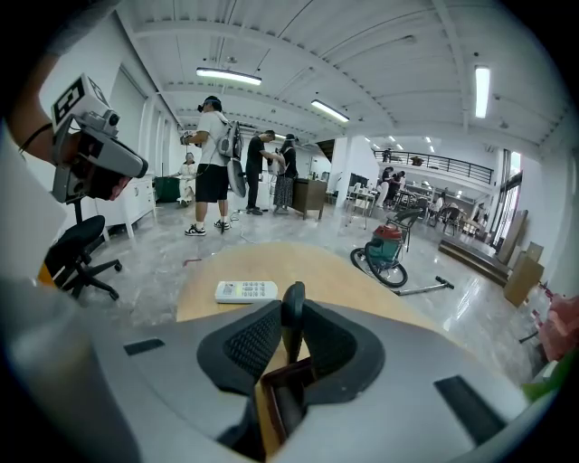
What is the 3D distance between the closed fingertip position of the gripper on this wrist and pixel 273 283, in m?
0.205

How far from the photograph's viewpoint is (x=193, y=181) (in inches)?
100.87

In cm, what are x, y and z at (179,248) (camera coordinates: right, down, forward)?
(-114.2, 15.6, 115.6)

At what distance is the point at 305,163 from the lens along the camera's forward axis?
509.5cm

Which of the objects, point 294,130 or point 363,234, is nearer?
point 363,234

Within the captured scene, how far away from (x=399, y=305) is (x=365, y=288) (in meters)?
0.102

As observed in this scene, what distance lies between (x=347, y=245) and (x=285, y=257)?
1480mm

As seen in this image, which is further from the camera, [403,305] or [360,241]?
[360,241]

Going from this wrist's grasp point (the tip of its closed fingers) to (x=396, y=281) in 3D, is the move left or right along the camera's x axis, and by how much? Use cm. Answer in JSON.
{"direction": "right", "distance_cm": 99.7}

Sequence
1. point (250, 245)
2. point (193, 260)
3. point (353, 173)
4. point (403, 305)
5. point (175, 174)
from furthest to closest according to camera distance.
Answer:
point (353, 173) → point (175, 174) → point (193, 260) → point (250, 245) → point (403, 305)

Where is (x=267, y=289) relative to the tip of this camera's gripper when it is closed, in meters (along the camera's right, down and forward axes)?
(-0.045, 0.069, 0.170)

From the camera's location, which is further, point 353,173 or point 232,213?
point 353,173

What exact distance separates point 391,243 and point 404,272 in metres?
0.385

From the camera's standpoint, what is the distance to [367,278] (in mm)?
377

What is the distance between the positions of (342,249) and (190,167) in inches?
139.73

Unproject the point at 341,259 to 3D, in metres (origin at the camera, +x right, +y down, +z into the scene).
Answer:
(0.179, 0.098, 0.471)

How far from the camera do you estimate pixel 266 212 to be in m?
2.796

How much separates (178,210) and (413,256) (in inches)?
167.37

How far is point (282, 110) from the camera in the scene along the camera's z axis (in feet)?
10.965

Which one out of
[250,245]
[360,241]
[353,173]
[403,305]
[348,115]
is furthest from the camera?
[353,173]

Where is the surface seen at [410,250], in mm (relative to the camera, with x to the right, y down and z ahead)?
(1931, 279, 1809)

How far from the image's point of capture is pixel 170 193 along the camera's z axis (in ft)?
8.787

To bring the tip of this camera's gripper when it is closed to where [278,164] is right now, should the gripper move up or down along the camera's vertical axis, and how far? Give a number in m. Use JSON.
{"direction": "up", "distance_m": 1.330}

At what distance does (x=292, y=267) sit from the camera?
1.309ft

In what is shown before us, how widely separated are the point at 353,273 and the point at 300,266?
16.7 cm

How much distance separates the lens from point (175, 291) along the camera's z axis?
0.696 meters

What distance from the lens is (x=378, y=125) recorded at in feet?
9.705
